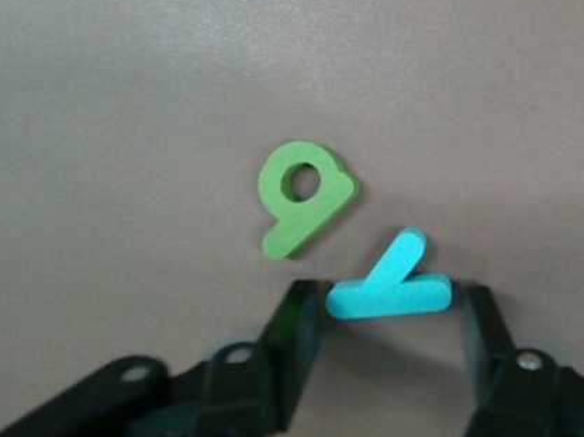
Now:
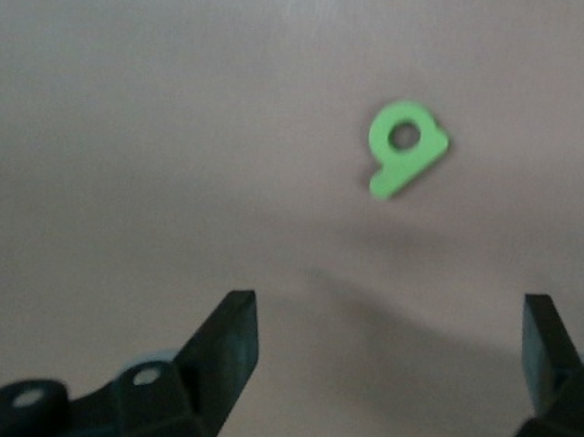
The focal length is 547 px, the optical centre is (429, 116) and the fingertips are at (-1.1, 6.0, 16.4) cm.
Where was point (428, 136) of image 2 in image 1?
[330, 182]
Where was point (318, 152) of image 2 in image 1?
[200, 207]
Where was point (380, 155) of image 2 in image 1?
[273, 206]
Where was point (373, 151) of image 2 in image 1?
[264, 202]
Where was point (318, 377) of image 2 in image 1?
out of view
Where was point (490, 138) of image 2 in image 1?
[409, 179]
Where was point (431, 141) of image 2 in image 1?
[334, 187]
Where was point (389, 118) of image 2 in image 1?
[281, 162]
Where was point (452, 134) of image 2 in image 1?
[362, 177]
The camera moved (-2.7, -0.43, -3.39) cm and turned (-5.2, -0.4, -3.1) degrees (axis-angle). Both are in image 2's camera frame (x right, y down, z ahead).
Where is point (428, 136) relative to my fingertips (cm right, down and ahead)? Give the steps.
Same point in image 1: (330, 182)
Lens distortion: small
Without the rotation = (330, 182) rotated by (5.2, 0.4, 3.1) degrees = (332, 127)
Parallax in x = 332 - 428 = -96 px
Pixels from centre = 332 - 429 = -97 px
Depth = (focal length · move right - pixels from centre · move ahead) / parallax = (547 · (-2.7) - (-97) · (-3.39)) / (-96) = (-1476.9 - 328.83) / (-96) = -1805.73 / (-96) = 18.8 cm
Right of the camera = (x - centre x) · depth / focal length = (428 - 429) · 18.8 / 547 = 0.0 cm
Down from the camera = (y - centre y) · depth / focal length = (136 - 116) · 18.8 / 547 = 0.7 cm
Offset = (right, down, depth) - fingertips = (0.0, 0.7, 18.8) - (-1.1, 6.0, 16.4) = (1.1, -5.3, 2.4) cm
Between the fingers? no
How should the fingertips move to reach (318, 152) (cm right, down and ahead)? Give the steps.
Same point in image 1: (200, 207)
Lens distortion: small
Without the rotation = (200, 207) rotated by (5.2, 0.4, 3.1) degrees = (204, 144)
Parallax in x = 204 - 318 = -114 px
Pixels from centre = 204 - 429 = -225 px
Depth = (focal length · move right - pixels from centre · move ahead) / parallax = (547 · (-2.7) - (-225) · (-3.39)) / (-114) = (-1476.9 - 762.75) / (-114) = -2239.65 / (-114) = 19.6 cm
Right of the camera = (x - centre x) · depth / focal length = (318 - 429) · 19.6 / 547 = -4.0 cm
Down from the camera = (y - centre y) · depth / focal length = (152 - 116) · 19.6 / 547 = 1.3 cm
Offset = (right, down, depth) - fingertips = (-4.0, 1.3, 19.6) - (-1.1, 6.0, 16.4) = (-2.9, -4.7, 3.2) cm
Between the fingers? no
